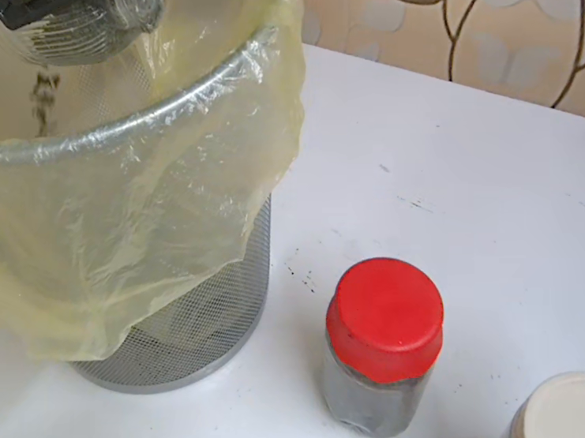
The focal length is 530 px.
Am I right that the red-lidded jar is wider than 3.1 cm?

Yes

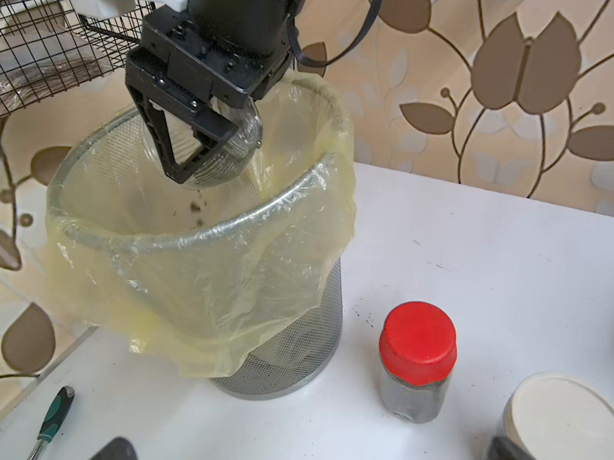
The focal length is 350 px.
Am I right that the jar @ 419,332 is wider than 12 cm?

No

